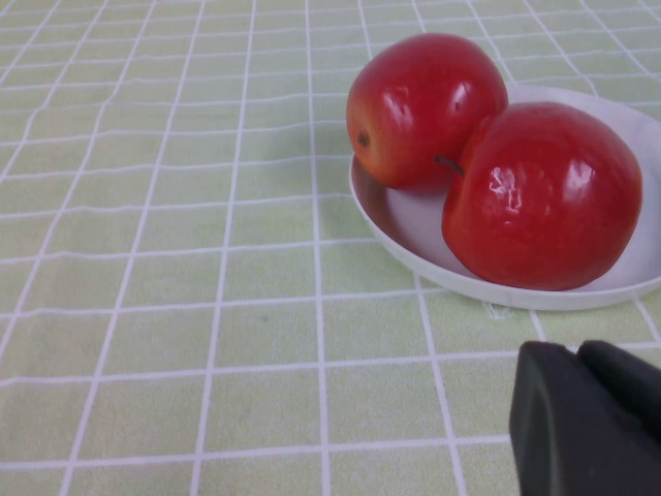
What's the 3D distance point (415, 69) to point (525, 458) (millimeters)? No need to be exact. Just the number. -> 226
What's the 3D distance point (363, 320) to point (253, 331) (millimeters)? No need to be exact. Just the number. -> 50
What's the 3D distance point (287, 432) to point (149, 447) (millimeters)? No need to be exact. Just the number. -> 54
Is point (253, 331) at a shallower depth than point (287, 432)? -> No
